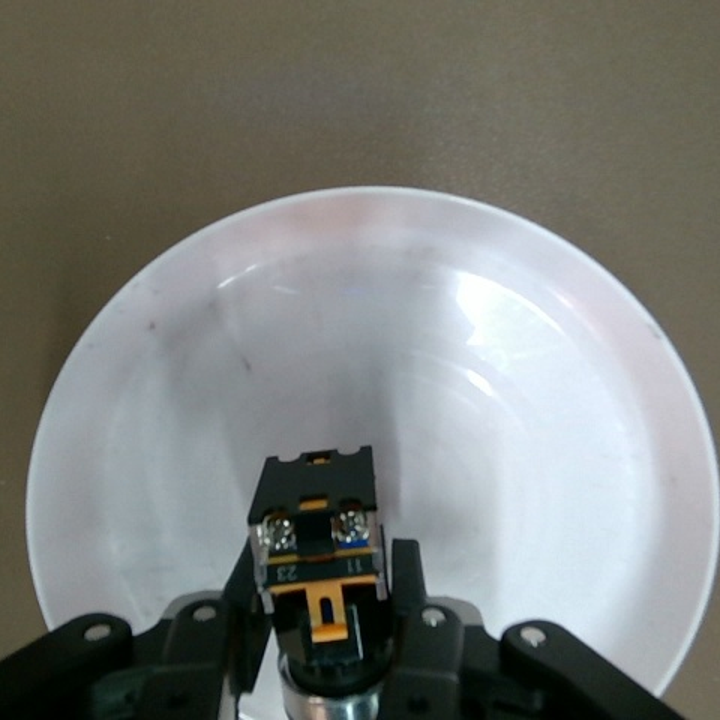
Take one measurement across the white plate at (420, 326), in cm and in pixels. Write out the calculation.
Real size ≈ 17.5 cm
Edges: (55, 388), (714, 460)
Apparent size = √((714 - 55)² + (460 - 388)²) = 663 px
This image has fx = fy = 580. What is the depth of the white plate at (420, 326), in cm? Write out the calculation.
Distance from the camera = focal length × real size / apparent size = 580 × 17.5 / 663 = 15.3 cm
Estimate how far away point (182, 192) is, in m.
0.157
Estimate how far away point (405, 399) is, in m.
0.162
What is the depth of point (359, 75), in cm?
15.3
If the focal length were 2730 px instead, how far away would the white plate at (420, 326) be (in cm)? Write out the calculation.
Distance from the camera = focal length × real size / apparent size = 2730 × 17.5 / 663 = 72.1 cm
